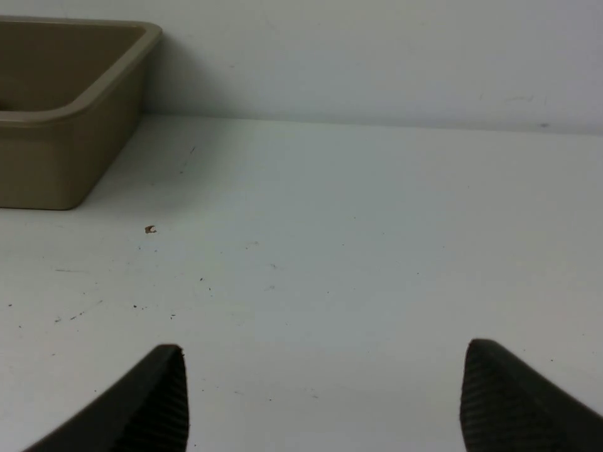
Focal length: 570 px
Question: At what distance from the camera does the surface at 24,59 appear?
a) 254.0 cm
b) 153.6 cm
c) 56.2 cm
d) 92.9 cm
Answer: c)

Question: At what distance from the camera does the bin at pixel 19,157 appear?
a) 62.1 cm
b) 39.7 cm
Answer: b)

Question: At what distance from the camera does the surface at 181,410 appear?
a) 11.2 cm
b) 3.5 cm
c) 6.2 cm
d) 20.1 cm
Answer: a)

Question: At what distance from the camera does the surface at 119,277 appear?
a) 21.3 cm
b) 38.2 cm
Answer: b)

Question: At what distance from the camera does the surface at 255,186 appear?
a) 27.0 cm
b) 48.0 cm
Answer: b)

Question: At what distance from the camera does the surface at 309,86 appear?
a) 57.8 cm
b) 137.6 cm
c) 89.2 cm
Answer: a)

